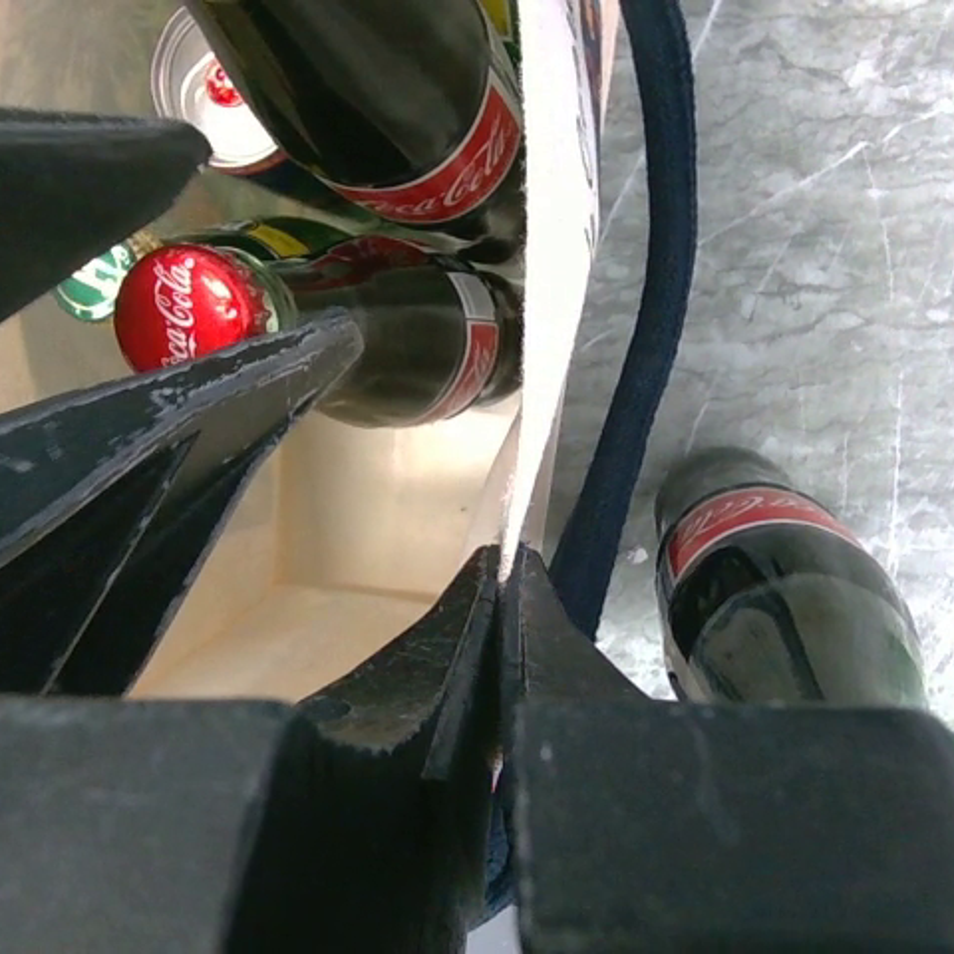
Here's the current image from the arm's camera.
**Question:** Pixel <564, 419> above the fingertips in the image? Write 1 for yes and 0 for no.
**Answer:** 1

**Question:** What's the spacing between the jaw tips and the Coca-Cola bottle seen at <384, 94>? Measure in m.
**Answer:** roughly 0.104 m

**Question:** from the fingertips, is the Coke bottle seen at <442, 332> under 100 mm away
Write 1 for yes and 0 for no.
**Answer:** 1

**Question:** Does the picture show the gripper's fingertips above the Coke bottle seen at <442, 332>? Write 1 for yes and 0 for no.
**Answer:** 0

